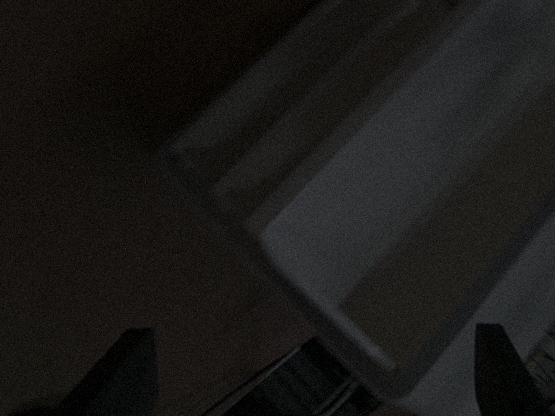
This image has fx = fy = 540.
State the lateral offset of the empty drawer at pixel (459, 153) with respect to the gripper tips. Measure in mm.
For the empty drawer at pixel (459, 153): 90 mm to the right.

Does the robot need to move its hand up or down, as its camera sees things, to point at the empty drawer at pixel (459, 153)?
The answer is up.

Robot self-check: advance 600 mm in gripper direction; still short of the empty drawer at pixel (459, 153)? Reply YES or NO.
NO

